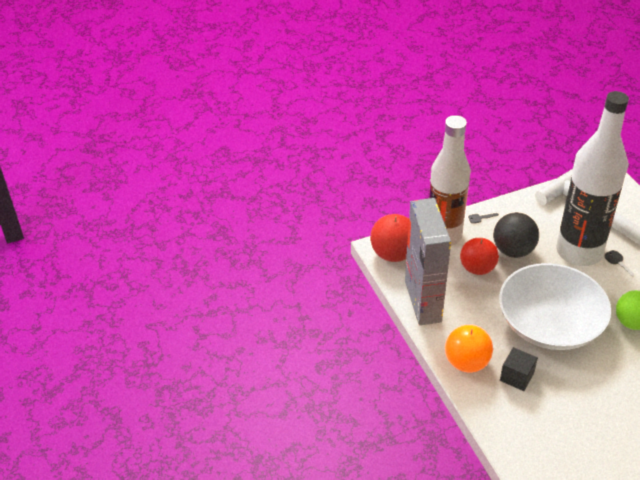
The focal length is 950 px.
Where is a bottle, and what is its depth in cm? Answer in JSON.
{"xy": [595, 188], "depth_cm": 139.2}
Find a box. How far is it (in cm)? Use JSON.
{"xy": [427, 261], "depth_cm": 132.5}
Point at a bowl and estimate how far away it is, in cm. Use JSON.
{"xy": [554, 306], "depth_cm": 144.0}
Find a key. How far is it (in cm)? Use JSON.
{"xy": [617, 259], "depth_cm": 151.0}
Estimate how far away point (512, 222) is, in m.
1.477
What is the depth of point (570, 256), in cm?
150.1
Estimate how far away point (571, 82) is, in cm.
288.8
